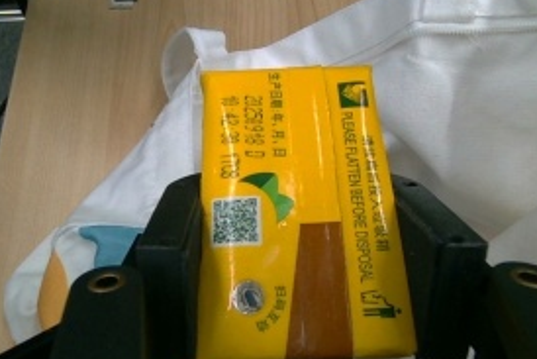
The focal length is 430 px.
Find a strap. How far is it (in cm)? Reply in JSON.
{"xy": [449, 4], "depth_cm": 20.3}
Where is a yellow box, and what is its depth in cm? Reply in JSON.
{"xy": [304, 301], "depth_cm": 7.5}
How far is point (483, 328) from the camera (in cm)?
6.8
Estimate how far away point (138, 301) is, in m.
0.062
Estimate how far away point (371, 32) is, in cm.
24.1
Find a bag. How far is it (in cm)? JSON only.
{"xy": [512, 44], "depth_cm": 20.0}
